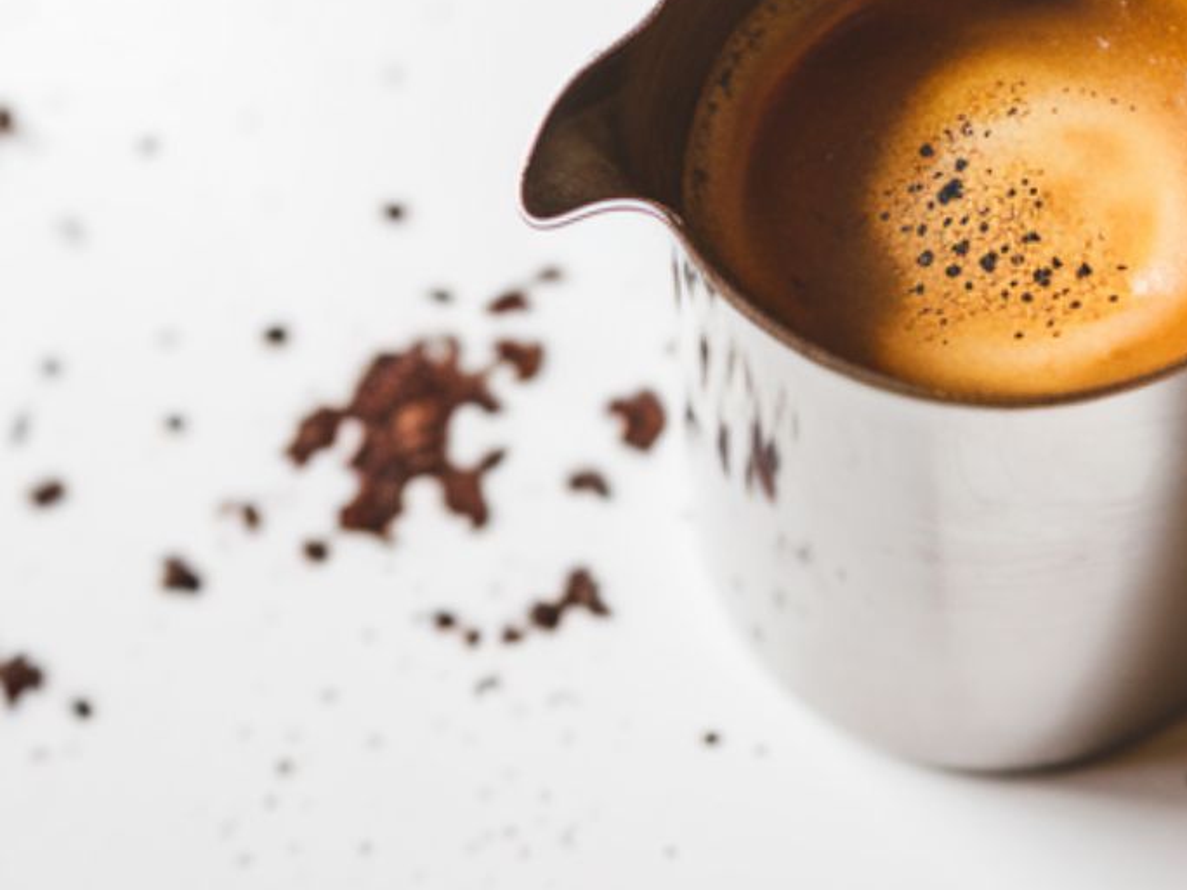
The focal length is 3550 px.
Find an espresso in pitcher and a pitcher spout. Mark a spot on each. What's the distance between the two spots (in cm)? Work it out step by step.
Espresso in pitcher: pixel (1010, 151), depth ≈ 39.5 cm
Pitcher spout: pixel (592, 148), depth ≈ 34.9 cm
Offset across the image ≈ 4.1 cm
Depth offset = 39.5 - 34.9 = 4.6 cm
Straight-line distance = √(offset across the image² + depth offset²) = √(4.1² + 4.6²) = 6.2 cm
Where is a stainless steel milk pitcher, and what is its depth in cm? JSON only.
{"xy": [1114, 479], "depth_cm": 34.6}
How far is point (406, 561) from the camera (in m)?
0.415
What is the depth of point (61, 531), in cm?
41.5
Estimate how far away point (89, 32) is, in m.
0.450
